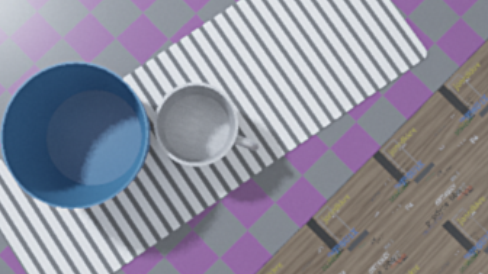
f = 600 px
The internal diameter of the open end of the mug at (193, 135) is 91 mm.
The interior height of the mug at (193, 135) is 87 mm.
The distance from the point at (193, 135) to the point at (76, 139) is 153 mm.
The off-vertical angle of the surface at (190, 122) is 90°.
